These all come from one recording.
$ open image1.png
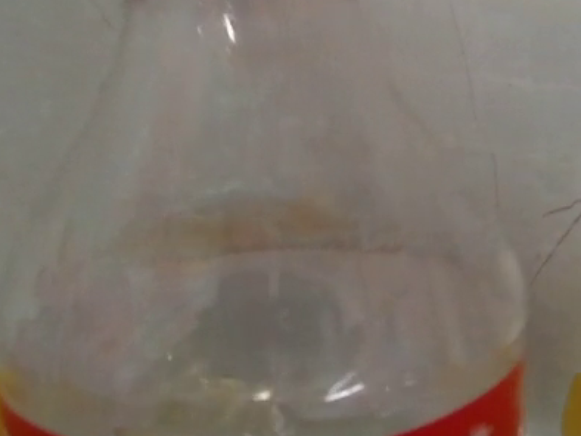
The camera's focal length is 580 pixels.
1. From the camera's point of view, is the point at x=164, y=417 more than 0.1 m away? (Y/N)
N
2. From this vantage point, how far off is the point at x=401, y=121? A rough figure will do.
About 0.10 m
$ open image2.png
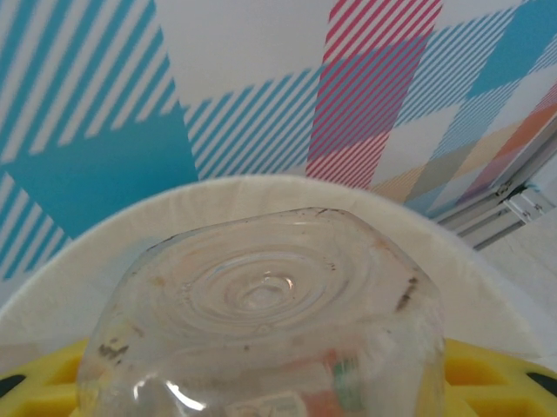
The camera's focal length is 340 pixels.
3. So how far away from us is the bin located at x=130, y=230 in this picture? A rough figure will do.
About 0.19 m
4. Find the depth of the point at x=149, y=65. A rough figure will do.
About 0.15 m
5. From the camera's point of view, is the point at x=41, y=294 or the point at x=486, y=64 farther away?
The point at x=486, y=64
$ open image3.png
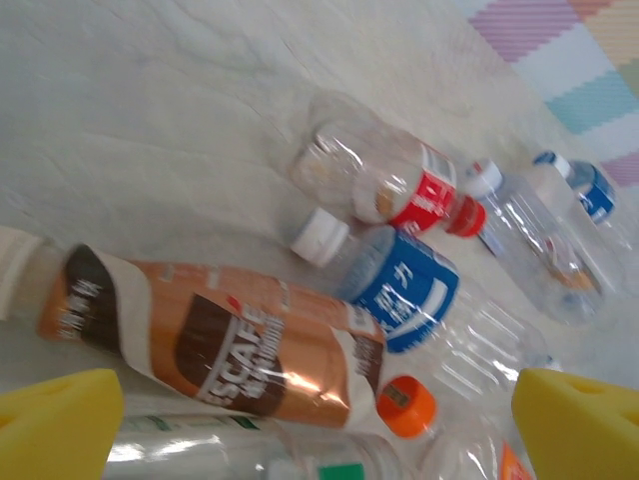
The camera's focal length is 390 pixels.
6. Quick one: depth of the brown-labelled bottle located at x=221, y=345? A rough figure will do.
About 0.14 m
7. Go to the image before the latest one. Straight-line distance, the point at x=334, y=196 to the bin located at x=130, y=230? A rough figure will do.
About 0.12 m
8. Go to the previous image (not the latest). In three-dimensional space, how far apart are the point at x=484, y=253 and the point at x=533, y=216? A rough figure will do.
About 0.13 m
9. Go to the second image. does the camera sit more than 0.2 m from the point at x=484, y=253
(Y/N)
Y
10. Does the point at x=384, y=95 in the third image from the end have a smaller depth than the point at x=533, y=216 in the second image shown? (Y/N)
Y
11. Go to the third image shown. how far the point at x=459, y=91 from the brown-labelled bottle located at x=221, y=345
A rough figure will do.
About 0.36 m
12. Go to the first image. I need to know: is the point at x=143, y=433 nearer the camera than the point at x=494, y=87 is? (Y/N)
Y
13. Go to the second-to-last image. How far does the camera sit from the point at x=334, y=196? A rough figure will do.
About 0.20 m
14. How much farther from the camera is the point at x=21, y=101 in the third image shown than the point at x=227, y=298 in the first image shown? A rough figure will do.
0.09 m
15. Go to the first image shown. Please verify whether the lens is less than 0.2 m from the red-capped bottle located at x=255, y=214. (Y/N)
Y
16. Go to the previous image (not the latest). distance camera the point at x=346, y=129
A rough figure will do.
About 0.26 m
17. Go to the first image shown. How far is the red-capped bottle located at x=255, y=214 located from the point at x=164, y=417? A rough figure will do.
About 0.03 m
